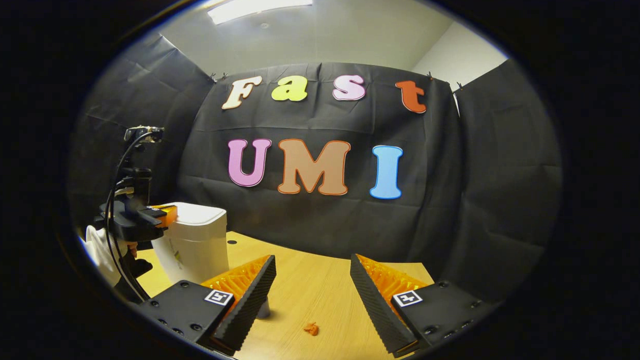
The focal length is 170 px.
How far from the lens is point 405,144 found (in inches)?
30.43

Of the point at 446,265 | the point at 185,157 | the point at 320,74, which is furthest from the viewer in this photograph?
the point at 185,157

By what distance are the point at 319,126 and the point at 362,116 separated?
235 millimetres

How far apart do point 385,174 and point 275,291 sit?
732 millimetres

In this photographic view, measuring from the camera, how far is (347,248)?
0.795m

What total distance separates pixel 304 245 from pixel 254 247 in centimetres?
26.6

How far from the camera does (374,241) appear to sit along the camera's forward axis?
773 mm

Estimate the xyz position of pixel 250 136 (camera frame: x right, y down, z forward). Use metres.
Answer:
(-0.410, -0.302, 0.924)

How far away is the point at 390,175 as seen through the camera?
780mm

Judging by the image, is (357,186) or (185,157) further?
(185,157)

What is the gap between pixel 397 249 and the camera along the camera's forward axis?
2.457ft

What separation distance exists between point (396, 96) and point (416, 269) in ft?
3.364

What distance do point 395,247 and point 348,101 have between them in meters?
0.924

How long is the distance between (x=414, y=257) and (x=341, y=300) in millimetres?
566

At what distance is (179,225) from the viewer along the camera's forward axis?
0.804 ft

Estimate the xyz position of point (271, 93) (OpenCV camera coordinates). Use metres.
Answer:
(-0.308, -0.661, 0.951)

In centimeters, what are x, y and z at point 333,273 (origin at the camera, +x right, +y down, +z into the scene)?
(5.8, 41.9, 58.2)

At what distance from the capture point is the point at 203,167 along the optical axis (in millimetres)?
971

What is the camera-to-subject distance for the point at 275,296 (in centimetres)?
37.9

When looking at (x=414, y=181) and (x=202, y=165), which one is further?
(x=202, y=165)

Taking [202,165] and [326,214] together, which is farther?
[202,165]

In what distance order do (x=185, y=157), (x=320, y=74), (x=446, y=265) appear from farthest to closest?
1. (x=185, y=157)
2. (x=320, y=74)
3. (x=446, y=265)

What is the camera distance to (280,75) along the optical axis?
95.5cm
